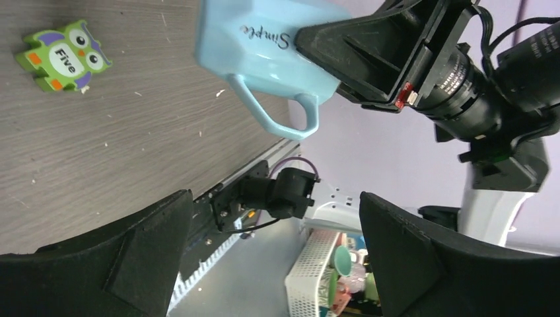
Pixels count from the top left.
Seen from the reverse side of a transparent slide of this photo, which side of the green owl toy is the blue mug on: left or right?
Left.
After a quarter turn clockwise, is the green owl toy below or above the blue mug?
Above.
